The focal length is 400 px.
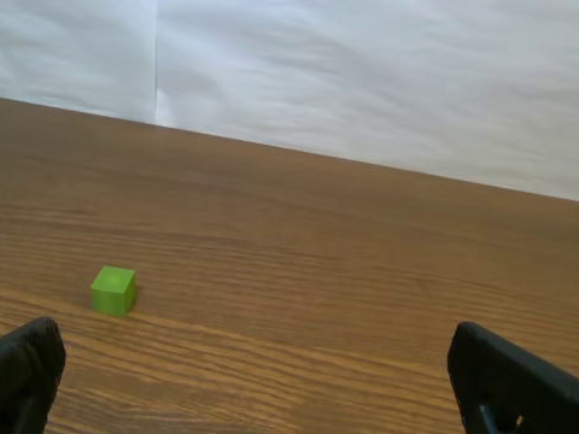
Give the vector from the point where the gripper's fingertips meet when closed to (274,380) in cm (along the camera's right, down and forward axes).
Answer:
(-0.2, 8.5, 18.2)

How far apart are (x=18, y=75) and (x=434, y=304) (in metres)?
0.68

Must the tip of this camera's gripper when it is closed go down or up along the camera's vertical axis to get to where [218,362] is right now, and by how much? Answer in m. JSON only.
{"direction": "down", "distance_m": 0.074}

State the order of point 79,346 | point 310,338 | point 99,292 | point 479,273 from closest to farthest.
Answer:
point 79,346, point 99,292, point 310,338, point 479,273

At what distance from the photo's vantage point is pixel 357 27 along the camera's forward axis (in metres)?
0.55

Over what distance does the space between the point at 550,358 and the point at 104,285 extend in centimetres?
38.1

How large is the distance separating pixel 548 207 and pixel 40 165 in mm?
720

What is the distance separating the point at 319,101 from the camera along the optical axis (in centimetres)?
60.3

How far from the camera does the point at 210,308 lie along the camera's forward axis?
32.5cm

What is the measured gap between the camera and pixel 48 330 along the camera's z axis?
0.09 meters

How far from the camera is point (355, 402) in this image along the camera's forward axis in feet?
0.92

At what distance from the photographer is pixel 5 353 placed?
7.4 cm

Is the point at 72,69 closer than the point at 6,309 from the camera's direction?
No

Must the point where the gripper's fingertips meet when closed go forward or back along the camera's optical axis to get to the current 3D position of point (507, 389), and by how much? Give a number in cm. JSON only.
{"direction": "back", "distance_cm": 1.8}

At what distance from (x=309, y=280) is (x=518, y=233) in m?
0.33

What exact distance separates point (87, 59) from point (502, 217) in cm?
65.0

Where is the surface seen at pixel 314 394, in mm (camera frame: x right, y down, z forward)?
(17, 125, 277)

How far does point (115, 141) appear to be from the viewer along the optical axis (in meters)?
0.55

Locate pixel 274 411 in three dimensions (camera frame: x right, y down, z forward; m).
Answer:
(-0.010, 0.129, 0.260)

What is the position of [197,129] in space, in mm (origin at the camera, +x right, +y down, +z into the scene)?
(-151, -142, 633)

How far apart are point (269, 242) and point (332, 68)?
0.30 meters

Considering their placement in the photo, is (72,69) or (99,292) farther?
(72,69)

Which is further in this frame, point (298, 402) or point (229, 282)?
point (229, 282)

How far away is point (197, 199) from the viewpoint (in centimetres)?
46.7

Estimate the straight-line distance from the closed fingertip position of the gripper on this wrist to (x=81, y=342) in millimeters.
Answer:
231

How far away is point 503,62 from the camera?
56.5 centimetres

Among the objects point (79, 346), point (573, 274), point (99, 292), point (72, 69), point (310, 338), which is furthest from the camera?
point (72, 69)
